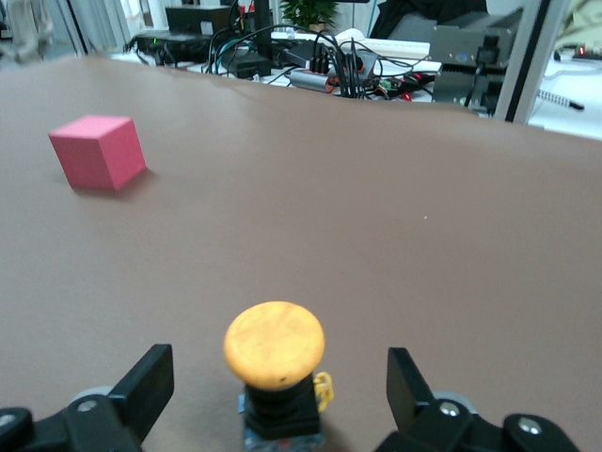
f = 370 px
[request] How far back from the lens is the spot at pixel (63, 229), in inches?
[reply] around 13.1in
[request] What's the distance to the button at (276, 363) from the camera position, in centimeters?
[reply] around 12.8cm
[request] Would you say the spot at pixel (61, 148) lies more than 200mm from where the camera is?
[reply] yep
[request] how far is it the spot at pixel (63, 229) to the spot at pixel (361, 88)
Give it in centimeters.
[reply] around 53.4cm
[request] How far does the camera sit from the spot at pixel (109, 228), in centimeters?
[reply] around 33.2cm
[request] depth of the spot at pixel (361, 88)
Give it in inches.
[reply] around 26.2in
